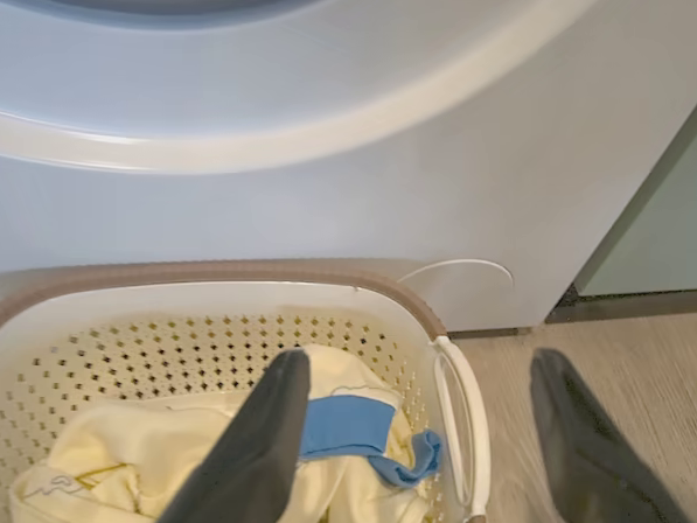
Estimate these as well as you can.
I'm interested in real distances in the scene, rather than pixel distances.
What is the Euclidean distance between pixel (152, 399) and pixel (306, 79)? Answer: ~22.4 cm
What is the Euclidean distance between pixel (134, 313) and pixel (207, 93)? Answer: ~17.1 cm
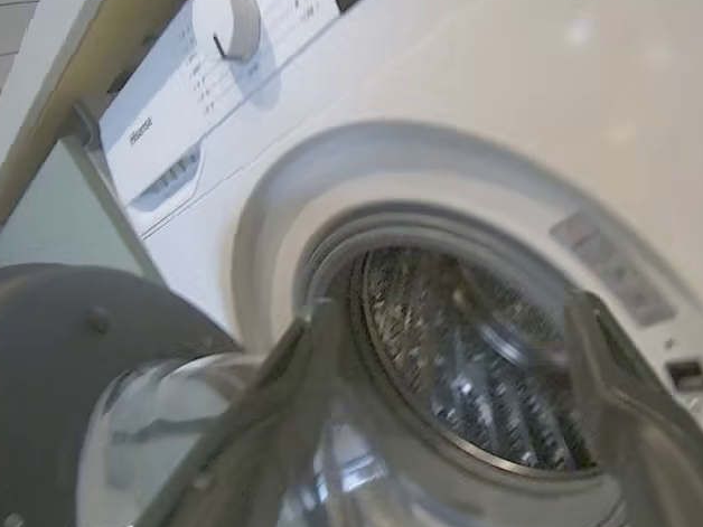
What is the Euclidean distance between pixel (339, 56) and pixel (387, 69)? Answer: ~3.7 cm
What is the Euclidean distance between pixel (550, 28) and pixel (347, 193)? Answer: ~19.6 cm
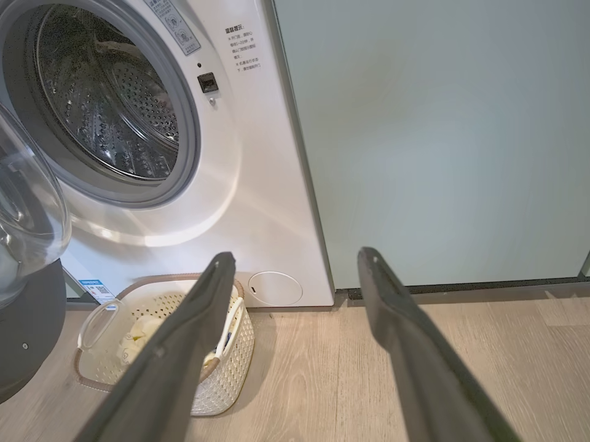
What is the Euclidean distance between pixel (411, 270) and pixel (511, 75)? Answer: ~32.7 cm
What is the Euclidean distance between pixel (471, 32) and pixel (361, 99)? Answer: ~13.0 cm
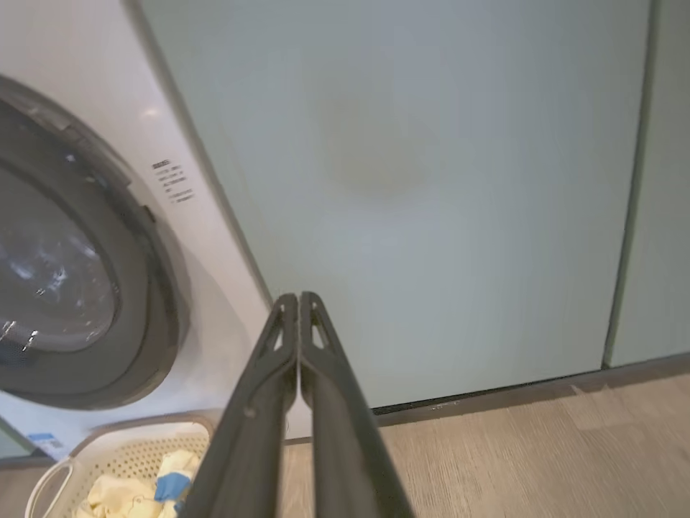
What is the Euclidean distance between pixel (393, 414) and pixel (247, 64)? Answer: ~58.7 cm
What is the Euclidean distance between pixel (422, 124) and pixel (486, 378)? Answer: ~39.0 cm
